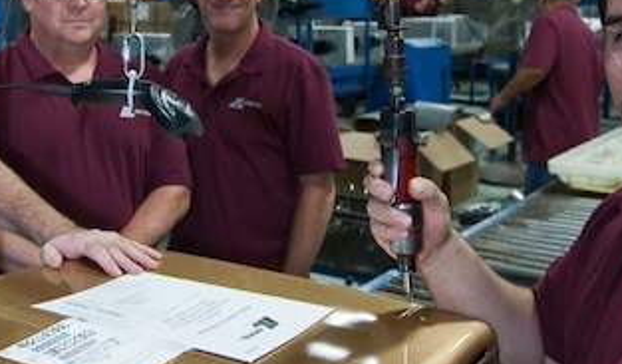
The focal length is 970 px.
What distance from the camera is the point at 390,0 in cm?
109

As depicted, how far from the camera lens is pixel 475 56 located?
9603mm

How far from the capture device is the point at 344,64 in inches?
276

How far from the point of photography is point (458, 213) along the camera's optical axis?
3788 millimetres

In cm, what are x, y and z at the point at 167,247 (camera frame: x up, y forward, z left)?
(-18, 268, 40)

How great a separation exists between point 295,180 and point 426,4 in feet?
26.5

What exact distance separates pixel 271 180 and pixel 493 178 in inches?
172

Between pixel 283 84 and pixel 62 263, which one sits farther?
pixel 283 84

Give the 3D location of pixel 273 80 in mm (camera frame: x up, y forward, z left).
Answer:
(261, 2528, 99)

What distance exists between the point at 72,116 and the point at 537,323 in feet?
3.71

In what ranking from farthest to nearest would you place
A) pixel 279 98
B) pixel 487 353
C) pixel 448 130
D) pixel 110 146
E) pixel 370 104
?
pixel 370 104
pixel 448 130
pixel 279 98
pixel 110 146
pixel 487 353

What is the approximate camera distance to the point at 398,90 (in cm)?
110

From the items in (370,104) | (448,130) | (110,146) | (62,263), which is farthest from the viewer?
(370,104)

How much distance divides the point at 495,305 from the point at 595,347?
26 centimetres

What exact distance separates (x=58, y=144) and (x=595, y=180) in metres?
1.79

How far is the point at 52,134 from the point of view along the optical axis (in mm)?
2052

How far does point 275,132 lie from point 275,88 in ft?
0.37

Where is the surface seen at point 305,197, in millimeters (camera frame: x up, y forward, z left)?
(-42, 2557, 17)

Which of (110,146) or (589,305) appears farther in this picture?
(110,146)

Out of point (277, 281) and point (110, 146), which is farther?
point (110, 146)

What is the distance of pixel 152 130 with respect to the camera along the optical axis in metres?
2.16

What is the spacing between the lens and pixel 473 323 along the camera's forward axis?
42.6 inches

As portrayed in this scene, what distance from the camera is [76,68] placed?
86.6 inches
